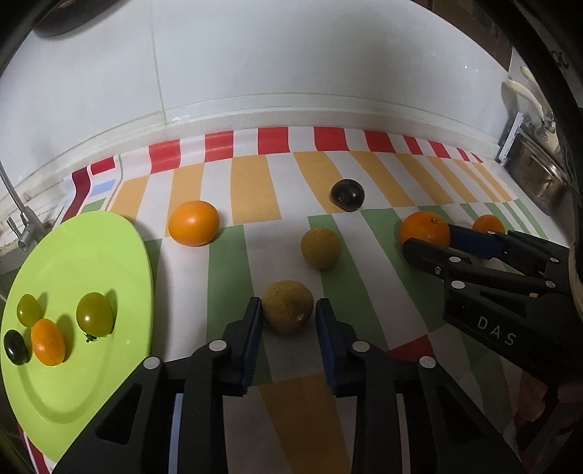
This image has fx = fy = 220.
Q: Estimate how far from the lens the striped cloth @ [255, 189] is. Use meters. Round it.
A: approx. 0.20m
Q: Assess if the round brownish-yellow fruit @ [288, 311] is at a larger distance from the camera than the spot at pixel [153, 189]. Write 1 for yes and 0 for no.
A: 0
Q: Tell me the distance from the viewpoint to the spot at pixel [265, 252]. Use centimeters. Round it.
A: approx. 16cm
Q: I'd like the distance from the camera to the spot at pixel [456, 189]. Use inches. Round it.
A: approx. 9in
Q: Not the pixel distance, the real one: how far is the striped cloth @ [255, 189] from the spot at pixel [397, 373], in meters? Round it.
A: approx. 0.18m
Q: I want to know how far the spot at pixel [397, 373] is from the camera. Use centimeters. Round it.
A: approx. 6cm
